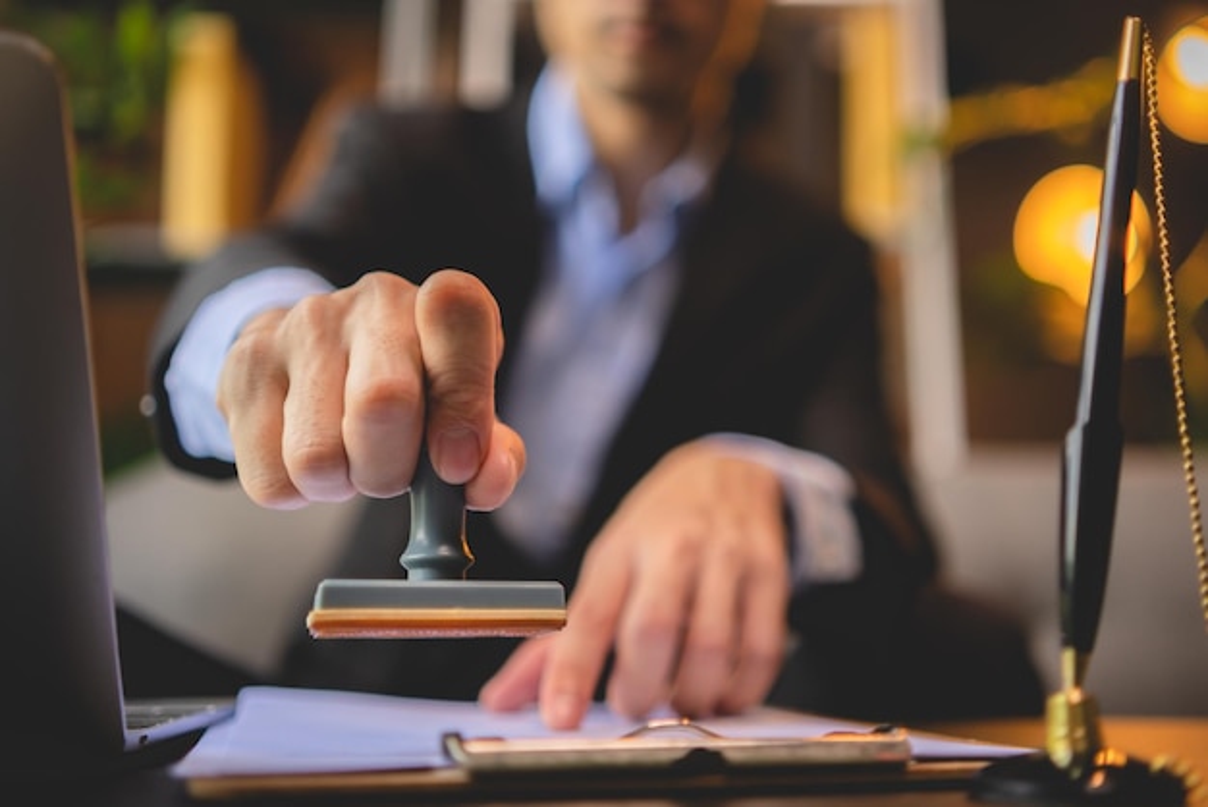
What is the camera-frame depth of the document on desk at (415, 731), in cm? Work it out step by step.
Edges: (193, 747), (1022, 747)
Actual size across the view ≈ 23.7 cm
Apparent size = 1022 − 193 = 829 px
Focal length ≈ 1140 px
Depth = focal length × actual size ÷ apparent size = 1140 × 23.7 ÷ 829 = 32.6 cm
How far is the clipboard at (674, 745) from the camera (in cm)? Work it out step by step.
Edges: (444, 751), (910, 739)
Actual size across the view ≈ 10.6 cm
Apparent size = √((910 − 444)² + (751 − 739)²) = 466 px
Depth = focal length × actual size ÷ apparent size = 1140 × 10.6 ÷ 466 = 25.9 cm
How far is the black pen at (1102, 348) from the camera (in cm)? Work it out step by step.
Edges: (1126, 18), (1069, 767)
Actual size across the view ≈ 17.6 cm
Apparent size = √((1126 − 1069)² + (767 − 18)²) = 751 px
Depth = focal length × actual size ÷ apparent size = 1140 × 17.6 ÷ 751 = 26.7 cm
